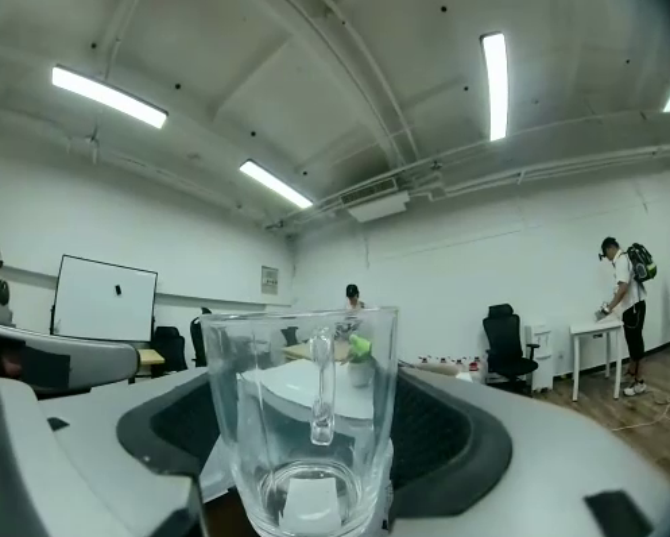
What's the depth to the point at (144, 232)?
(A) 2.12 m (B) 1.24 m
(A)
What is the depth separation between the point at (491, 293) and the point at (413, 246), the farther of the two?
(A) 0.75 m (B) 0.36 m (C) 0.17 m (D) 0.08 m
(A)
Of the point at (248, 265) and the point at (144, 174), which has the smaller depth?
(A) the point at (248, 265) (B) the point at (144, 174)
(B)
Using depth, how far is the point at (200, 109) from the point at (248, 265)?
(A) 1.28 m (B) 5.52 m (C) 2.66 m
(C)
